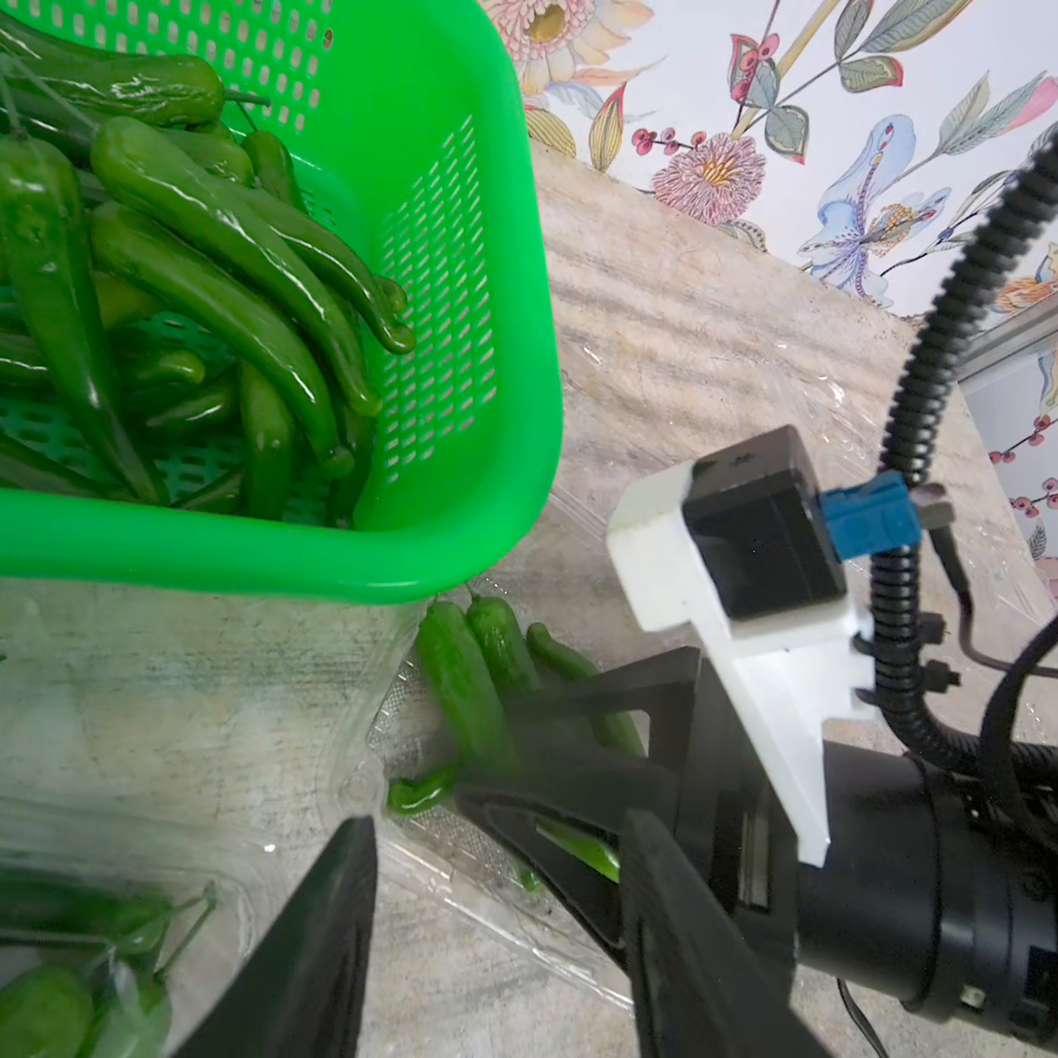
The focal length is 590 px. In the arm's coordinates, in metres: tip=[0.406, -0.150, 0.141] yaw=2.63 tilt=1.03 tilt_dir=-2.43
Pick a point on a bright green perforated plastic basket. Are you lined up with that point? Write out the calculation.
Bright green perforated plastic basket: pixel (397, 112)
Going straight down, the gripper lands at: (309, 844)
Gap right in the picture ≈ -0.016 m (as if seen from straight overhead; perspective puts the point's pixel right of the landing spot)
Gap up in the picture ≈ 0.273 m
Picture right, in the arm's axes = (cos(yaw), sin(yaw)) = (cos(2.63), sin(2.63)) = (-0.872, 0.490)
Picture up, in the arm's axes = (-sin(yaw), cos(yaw)) = (-0.490, -0.872)
Move = gap right × picture right + gap up × picture up = -0.016 × (-0.872, 0.490) + 0.273 × (-0.490, -0.872) = (-0.120, -0.246) m
Target = tip + move = (0.406, -0.150) + (-0.120, -0.246) = (0.286, -0.396) m
Length of the move = √((-0.120)² + (-0.246)²) = 0.274 m
Lined up (within 0.02 m)? 0.274 ≥ 0.02, so no
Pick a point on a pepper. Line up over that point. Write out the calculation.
Pepper: pixel (26, 178)
Going straight down, the gripper lands at: (309, 844)
Gap right in the picture ≈ -0.113 m
Gap up in the picture ≈ 0.149 m
Picture right, in the arm's axes = (cos(yaw), sin(yaw)) = (cos(2.63), sin(2.63)) = (-0.872, 0.490)
Picture up, in the arm's axes = (-sin(yaw), cos(yaw)) = (-0.490, -0.872)
Move = gap right × picture right + gap up × picture up = -0.113 × (-0.872, 0.490) + 0.149 × (-0.490, -0.872) = (0.026, -0.185) m
Target = tip + move = (0.406, -0.150) + (0.026, -0.185) = (0.432, -0.335) m
Length of the move = √(0.026² + (-0.185)²) = 0.187 m
Lined up before the move (within 0.02 m)? 0.187 ≥ 0.02, so no
